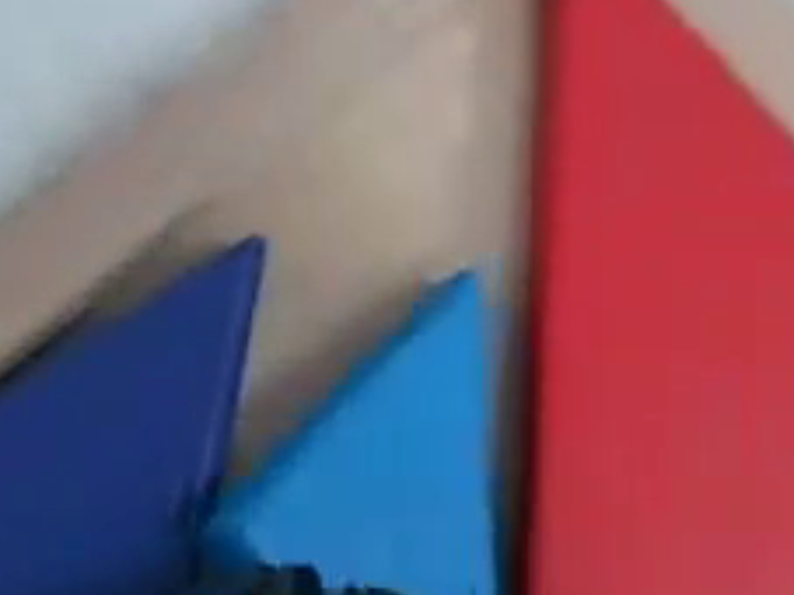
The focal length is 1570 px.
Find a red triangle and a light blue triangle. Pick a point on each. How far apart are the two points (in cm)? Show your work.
Red triangle: pixel (785, 404), depth ≈ 14.0 cm
Light blue triangle: pixel (397, 474), depth ≈ 13.5 cm
Offset in the image plane ≈ 3.5 cm
Depth offset = 14.0 - 13.5 = 0.5 cm
Straight-line distance = √(offset in the image plane² + depth offset²) = √(3.5² + 0.5²) = 3.5 cm
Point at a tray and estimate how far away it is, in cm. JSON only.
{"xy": [57, 243], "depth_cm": 14.1}
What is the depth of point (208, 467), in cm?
13.4
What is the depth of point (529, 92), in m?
0.149
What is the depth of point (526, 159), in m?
0.148
